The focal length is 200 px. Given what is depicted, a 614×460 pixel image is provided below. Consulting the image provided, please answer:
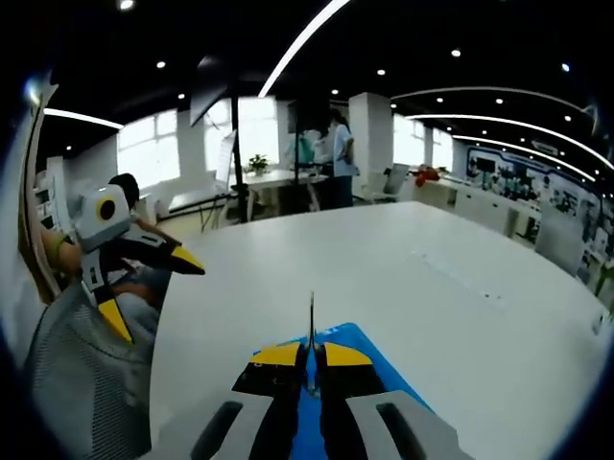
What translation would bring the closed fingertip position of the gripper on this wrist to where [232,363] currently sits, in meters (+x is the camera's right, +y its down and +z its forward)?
(-0.102, 0.089, 0.088)

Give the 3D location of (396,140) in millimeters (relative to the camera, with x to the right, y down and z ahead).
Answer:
(2153, -2597, 4195)

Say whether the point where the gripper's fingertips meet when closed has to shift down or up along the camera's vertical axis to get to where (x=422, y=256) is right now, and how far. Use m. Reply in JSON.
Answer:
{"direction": "up", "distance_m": 0.034}

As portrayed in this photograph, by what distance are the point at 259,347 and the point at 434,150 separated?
651.4 cm

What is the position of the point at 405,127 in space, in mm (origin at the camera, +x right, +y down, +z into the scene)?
(2472, -3036, 4170)

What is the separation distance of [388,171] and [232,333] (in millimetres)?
3294

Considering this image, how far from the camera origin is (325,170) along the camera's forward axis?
216.8 cm

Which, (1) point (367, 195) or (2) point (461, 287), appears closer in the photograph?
(2) point (461, 287)

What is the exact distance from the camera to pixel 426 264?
0.42 metres

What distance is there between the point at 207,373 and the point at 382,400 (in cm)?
23.7

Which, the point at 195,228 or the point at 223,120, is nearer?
the point at 195,228

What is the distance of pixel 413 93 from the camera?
8.894 feet

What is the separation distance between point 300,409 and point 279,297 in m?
0.20

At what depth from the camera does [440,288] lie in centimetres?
33.4

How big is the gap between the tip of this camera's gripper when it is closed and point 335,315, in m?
0.18

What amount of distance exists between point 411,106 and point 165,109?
17.946 ft

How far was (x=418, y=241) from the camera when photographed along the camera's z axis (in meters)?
0.54

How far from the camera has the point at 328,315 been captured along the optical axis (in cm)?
29.8

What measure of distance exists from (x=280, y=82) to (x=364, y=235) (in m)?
3.99

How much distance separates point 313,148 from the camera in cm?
174.6

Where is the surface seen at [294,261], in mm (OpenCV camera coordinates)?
(-35, 36, 456)

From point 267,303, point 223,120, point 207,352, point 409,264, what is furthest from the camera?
point 223,120

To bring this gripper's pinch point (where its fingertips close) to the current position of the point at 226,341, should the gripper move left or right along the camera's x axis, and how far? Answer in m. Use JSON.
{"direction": "left", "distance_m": 0.121}

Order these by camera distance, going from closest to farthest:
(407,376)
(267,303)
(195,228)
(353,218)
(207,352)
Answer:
(407,376) < (207,352) < (267,303) < (353,218) < (195,228)

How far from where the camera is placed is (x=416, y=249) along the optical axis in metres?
0.49

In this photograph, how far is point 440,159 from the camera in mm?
4840

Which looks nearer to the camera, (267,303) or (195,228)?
(267,303)
